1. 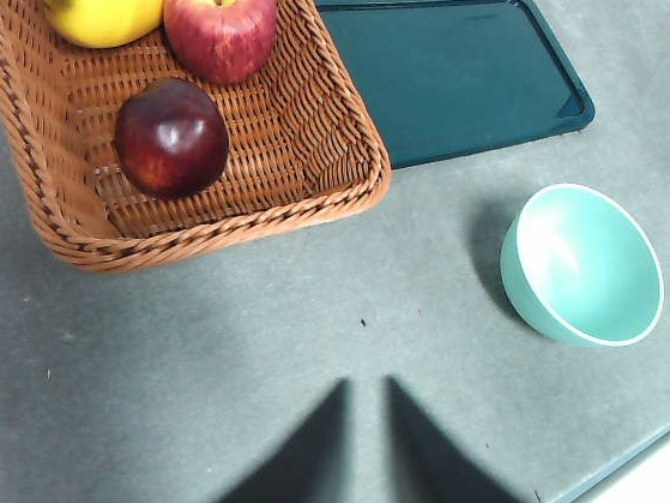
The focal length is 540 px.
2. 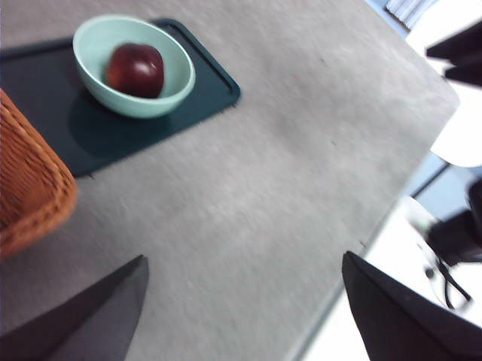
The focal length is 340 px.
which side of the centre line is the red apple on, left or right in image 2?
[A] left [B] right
A
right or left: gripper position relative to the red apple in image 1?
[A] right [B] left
A
